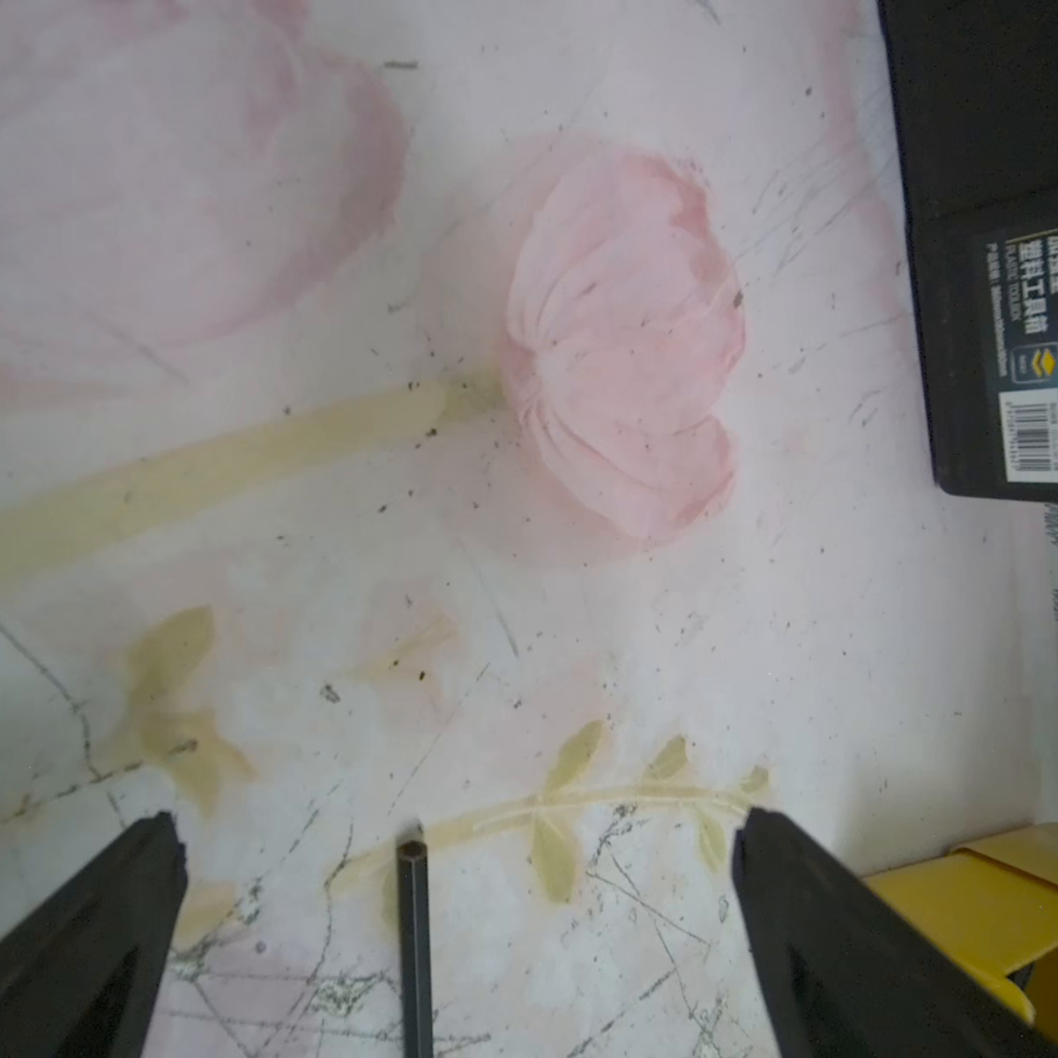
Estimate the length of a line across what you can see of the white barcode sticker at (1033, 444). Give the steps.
Real size ≈ 4.0 cm
Edges: (1029, 390), (1036, 483)
Size in the image = √((1036 − 1029)² + (483 − 390)²) = 93 px
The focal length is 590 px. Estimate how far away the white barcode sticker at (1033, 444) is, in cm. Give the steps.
Distance = focal length × real size / size in the image = 590 × 4.0 / 93 = 25.4 cm
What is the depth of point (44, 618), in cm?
10.1
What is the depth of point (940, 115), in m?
0.244
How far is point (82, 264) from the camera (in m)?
0.101
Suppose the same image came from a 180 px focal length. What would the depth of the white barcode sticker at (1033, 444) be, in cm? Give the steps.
Distance = focal length × real size / size in the image = 180 × 4.0 / 93 = 7.7 cm
